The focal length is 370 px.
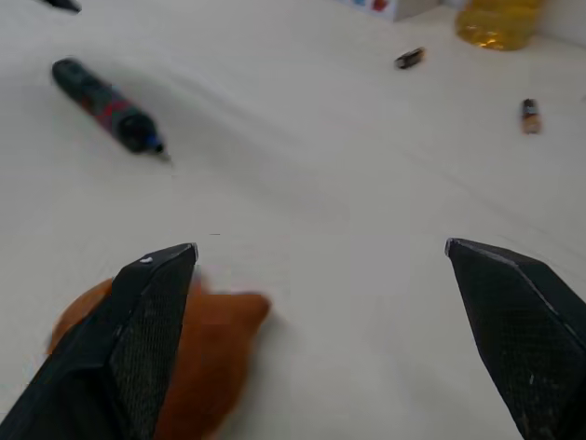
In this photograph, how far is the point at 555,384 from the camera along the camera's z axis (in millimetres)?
62

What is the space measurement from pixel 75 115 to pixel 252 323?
0.953 feet

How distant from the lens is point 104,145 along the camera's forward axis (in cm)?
31.8

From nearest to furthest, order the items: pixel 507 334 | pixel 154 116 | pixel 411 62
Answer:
pixel 507 334 < pixel 154 116 < pixel 411 62

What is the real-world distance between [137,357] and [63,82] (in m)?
0.374

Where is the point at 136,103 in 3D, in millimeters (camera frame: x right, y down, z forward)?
(-156, -117, 362)

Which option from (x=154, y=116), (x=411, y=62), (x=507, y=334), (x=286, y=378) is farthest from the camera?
(x=411, y=62)

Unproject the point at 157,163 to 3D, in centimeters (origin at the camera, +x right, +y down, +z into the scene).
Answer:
(-11.3, -4.7, 30.4)

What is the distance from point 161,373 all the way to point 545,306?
0.074 meters

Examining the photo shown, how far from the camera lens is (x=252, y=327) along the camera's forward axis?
0.619ft

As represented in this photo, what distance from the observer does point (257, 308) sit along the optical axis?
7.74 inches

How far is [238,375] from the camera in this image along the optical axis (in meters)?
0.168

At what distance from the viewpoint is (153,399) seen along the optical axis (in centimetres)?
7.0

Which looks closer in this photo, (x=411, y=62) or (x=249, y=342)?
(x=249, y=342)

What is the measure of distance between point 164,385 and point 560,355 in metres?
0.074

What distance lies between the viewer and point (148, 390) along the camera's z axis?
0.068 m

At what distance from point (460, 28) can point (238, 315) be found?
520mm

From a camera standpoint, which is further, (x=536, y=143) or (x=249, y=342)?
(x=536, y=143)

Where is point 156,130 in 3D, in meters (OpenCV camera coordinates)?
(-0.117, -0.076, 0.310)

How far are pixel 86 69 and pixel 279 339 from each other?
32.9 cm

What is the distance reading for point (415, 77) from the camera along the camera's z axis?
0.429m

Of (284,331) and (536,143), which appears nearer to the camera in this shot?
(284,331)

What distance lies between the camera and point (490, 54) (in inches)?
19.17
